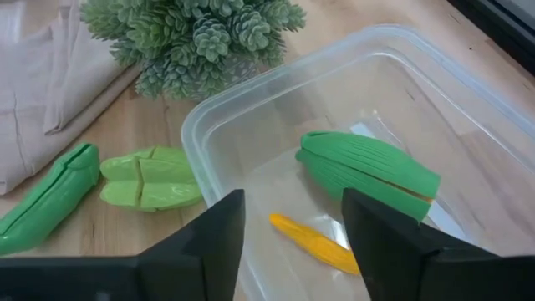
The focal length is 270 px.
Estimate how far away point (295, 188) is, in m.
0.207
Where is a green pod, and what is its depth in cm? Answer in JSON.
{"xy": [51, 201], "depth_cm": 19.2}
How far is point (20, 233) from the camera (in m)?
0.180
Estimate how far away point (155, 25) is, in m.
0.152
